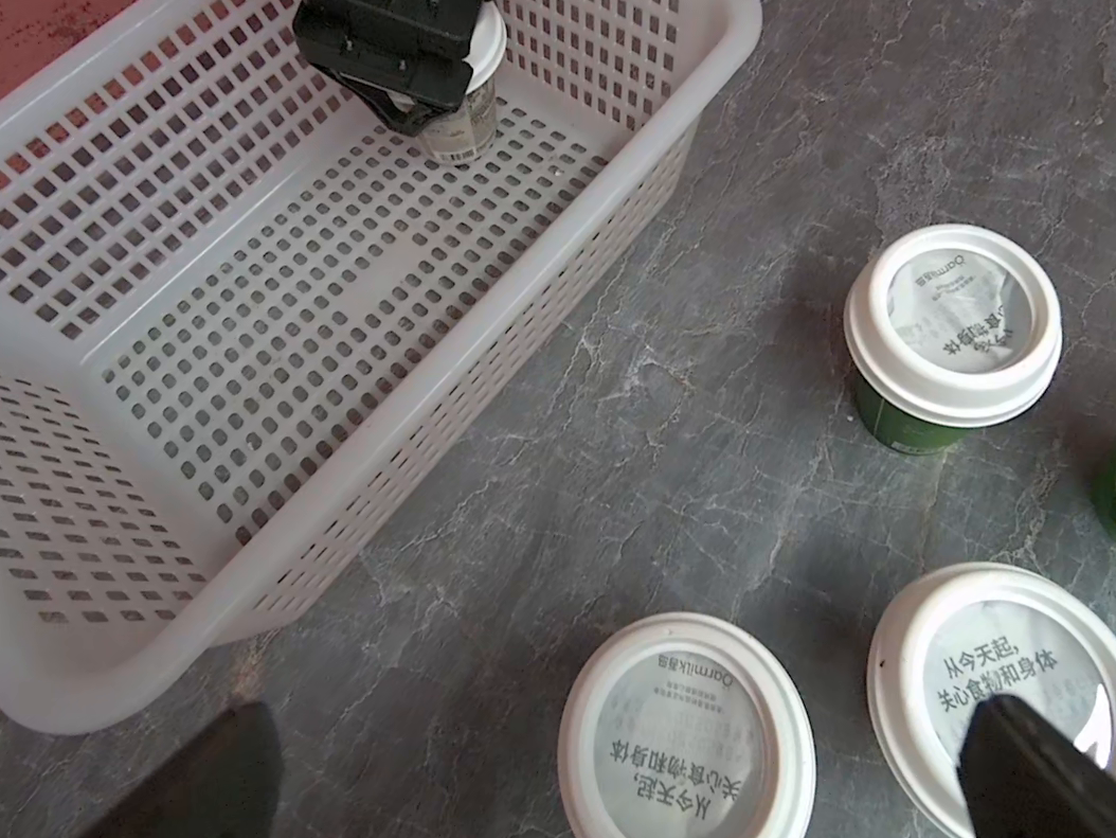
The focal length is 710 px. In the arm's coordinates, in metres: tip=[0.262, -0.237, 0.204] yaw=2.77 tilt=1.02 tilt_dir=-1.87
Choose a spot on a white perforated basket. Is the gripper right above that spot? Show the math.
White perforated basket: pixel (166, 323)
Spot straight below the gripper: (678, 767)
Offset right in the picture ≈ -0.268 m
Offset up in the picture ≈ 0.194 m
Picture right, in the arm's axes = (cos(yaw), sin(yaw)) = (cos(2.77), sin(2.77)) = (-0.932, 0.363)
Picture up, in the arm's axes = (-sin(yaw), cos(yaw)) = (-0.363, -0.932)
Move = offset right · picture right + offset up · picture up = -0.268 · (-0.932, 0.363) + 0.194 · (-0.363, -0.932) = (0.179, -0.278) m
Goal = tip + move = (0.262, -0.237) + (0.179, -0.278) = (0.441, -0.515) m
Distance to move = √(0.179² + (-0.278)²) = 0.331 m
Lined up (within 0.02 m)? 0.331 ≥ 0.02, so no
